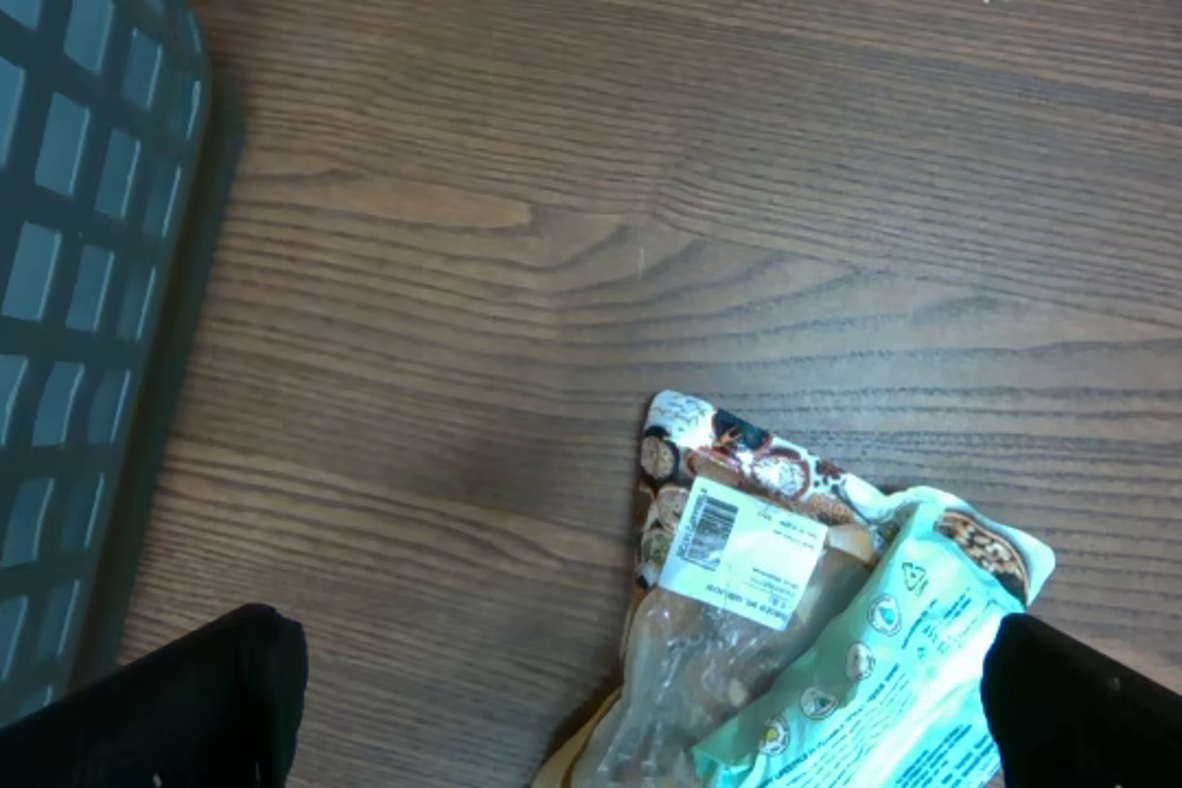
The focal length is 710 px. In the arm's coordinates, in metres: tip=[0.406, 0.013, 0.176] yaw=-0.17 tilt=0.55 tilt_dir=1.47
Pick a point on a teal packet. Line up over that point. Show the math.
Teal packet: pixel (867, 719)
Going straight down, the gripper lands at: (650, 535)
Error right in the picture ≈ 0.069 m
Error up in the picture ≈ -0.054 m
Picture right, in the arm's axes = (cos(yaw), sin(yaw)) = (cos(-0.17), sin(-0.17)) = (0.986, -0.169)
Picture up, in the arm's axes = (-sin(yaw), cos(yaw)) = (0.169, 0.986)
Move = error right · picture right + error up · picture up = 0.069 · (0.986, -0.169) + (-0.054) · (0.169, 0.986) = (0.059, -0.065) m
New position = tip + move = (0.406, 0.013) + (0.059, -0.065) = (0.465, -0.052) m
Length of the move = √(0.059² + (-0.065)²) = 0.088 m
Lined up before moving (within 0.02 m)? 0.088 ≥ 0.02, so no
